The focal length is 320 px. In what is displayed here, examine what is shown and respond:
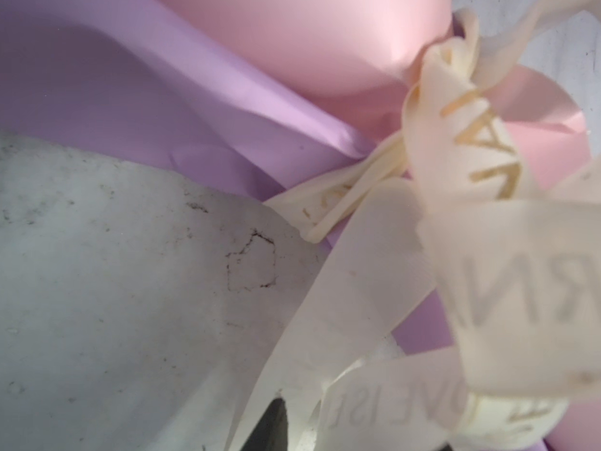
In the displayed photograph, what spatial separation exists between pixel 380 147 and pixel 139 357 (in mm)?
114

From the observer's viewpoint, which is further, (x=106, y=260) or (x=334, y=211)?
(x=106, y=260)

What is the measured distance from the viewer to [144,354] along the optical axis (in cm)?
12.9

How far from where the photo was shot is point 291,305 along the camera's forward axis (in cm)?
14.1

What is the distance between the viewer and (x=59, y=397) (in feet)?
0.402

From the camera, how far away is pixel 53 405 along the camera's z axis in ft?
0.400

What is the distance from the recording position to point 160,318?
0.131 meters

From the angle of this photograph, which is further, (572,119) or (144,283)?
(144,283)

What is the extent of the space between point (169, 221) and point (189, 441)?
7.8 cm

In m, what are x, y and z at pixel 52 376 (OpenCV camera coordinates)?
(-0.082, 0.048, 0.123)

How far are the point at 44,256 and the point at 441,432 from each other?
0.135m

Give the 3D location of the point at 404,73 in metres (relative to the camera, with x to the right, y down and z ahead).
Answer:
(0.022, -0.029, 0.066)

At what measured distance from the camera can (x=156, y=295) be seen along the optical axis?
13.2 cm

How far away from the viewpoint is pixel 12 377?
121 mm

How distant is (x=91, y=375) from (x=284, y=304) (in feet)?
0.229

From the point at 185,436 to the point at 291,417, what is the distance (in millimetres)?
41

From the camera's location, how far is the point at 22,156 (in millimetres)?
129

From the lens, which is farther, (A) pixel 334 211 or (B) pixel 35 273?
(B) pixel 35 273

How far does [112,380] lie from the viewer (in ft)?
0.413

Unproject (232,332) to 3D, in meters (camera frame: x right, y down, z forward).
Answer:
(-0.026, 0.040, 0.136)

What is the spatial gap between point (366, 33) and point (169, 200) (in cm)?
10.1
